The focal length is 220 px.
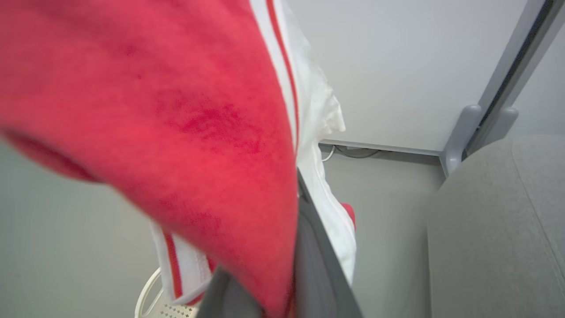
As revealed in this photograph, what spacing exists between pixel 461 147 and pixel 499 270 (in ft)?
1.606

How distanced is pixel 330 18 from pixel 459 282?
541mm

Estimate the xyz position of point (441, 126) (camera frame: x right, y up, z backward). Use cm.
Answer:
(43.7, 8.2, -57.7)

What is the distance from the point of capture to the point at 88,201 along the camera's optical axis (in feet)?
2.460

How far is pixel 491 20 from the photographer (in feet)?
1.291

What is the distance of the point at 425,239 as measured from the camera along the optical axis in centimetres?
52.9

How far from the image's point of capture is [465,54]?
1.471ft

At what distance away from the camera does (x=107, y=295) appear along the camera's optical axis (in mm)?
516

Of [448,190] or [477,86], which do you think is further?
[477,86]

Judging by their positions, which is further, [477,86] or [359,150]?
[359,150]

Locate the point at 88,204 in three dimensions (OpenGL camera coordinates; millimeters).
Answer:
(-683, -170, -741)

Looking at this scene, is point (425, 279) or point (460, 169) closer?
point (460, 169)

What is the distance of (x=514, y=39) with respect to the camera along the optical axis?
40.2 cm

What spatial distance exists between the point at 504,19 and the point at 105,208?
1176mm

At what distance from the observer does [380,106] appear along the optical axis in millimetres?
592

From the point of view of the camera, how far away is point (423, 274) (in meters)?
0.473

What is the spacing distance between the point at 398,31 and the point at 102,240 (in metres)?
0.974

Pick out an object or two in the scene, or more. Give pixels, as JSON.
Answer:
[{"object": "garment", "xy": [176, 110]}]
